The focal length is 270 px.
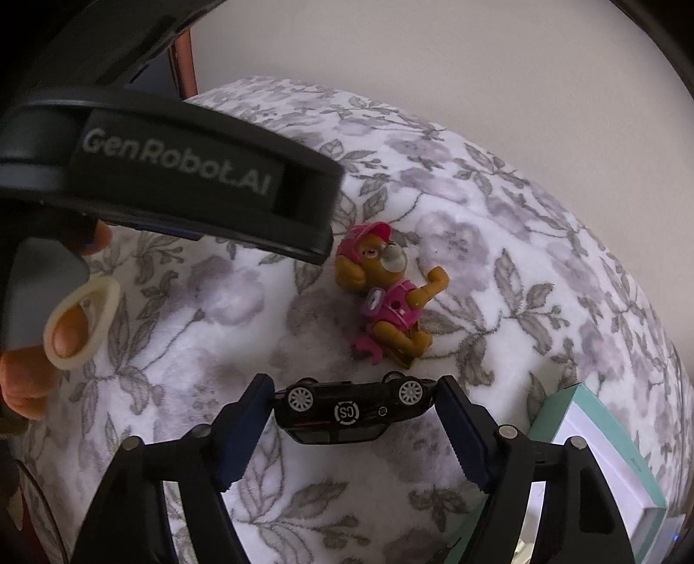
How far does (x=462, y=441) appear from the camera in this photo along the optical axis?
0.265ft

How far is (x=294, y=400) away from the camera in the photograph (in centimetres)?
10.1

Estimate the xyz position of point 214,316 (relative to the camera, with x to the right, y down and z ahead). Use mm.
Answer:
(-85, 6, 150)

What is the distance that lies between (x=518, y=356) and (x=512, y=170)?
0.243 metres

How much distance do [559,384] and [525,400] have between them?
0.035m

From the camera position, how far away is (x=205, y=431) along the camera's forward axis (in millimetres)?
71

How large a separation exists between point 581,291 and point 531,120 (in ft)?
0.712

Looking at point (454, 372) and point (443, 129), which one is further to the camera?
point (443, 129)

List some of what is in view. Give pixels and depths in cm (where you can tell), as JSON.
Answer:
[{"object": "teal box", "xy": [607, 464]}, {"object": "plush white floral blanket", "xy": [498, 242], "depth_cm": 18.9}]

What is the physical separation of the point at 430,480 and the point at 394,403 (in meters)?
0.054

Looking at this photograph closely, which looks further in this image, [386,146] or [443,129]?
[443,129]

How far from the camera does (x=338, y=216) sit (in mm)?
193

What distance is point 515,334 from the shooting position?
0.496ft

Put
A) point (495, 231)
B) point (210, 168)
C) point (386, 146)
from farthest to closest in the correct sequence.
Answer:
point (386, 146), point (495, 231), point (210, 168)

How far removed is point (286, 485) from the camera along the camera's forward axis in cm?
10.7

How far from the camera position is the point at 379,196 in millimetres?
206

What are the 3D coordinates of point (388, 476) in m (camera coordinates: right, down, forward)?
(0.018, 0.084, 0.112)

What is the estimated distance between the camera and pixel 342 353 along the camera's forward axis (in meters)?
0.143
